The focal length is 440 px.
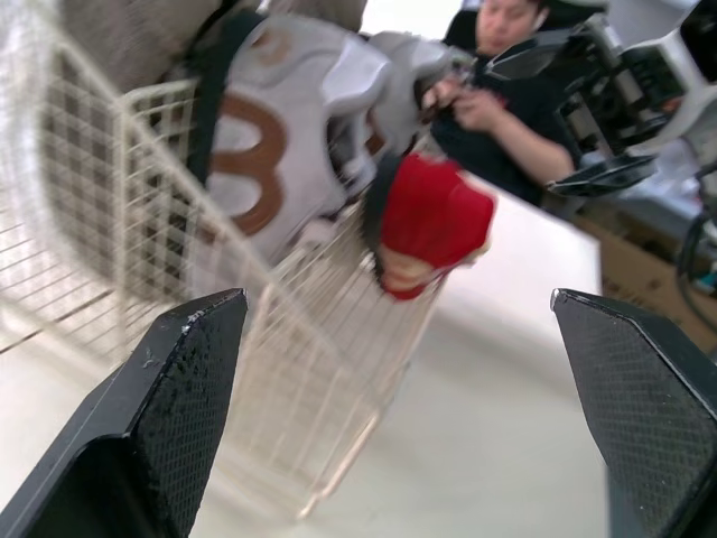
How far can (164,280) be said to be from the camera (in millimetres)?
196

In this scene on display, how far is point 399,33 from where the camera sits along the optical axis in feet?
0.939

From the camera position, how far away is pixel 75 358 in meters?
0.265

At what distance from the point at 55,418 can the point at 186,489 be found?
223mm

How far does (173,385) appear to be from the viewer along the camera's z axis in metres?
0.064

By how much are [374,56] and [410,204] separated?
3.04 inches

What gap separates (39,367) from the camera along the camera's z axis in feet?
0.835

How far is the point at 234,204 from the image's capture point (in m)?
0.189

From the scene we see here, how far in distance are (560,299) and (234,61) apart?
0.493ft

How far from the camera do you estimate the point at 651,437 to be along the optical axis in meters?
0.068

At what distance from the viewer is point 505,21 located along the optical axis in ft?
3.688

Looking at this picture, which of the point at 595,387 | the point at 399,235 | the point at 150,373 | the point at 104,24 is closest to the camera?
the point at 150,373

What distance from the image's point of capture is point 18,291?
0.905 ft

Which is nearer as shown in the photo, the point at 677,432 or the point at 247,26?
the point at 677,432

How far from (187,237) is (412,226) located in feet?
0.375

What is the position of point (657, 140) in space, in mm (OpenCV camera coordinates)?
(182, -76, 265)

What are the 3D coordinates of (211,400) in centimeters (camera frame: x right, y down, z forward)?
(-2.6, 2.4, 7.9)

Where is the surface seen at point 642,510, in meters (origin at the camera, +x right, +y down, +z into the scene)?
(0.045, 0.039, 0.069)

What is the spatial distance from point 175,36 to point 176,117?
0.100ft

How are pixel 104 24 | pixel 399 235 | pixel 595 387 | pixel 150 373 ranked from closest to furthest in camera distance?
pixel 150 373, pixel 595 387, pixel 104 24, pixel 399 235

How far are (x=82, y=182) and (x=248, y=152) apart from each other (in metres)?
0.071

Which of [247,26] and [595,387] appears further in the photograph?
[247,26]
